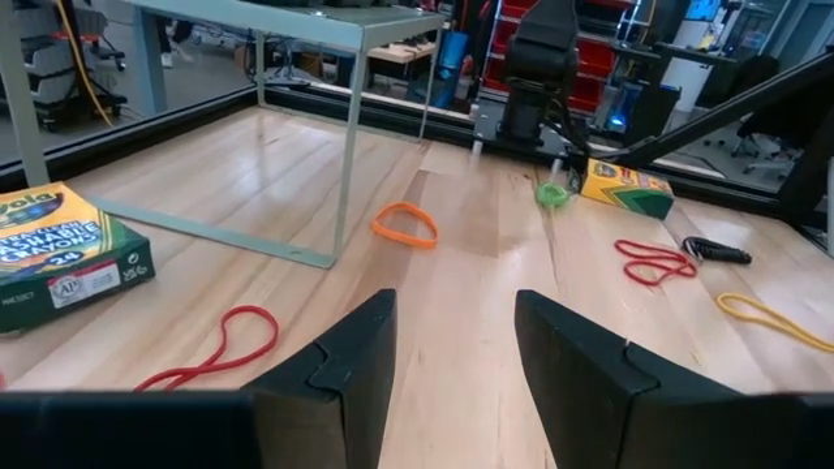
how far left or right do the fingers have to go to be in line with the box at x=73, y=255 It comes to 7.5in to the left.
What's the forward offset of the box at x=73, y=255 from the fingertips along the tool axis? The box at x=73, y=255 is 4.1in ahead.
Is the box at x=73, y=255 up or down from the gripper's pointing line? Move down.
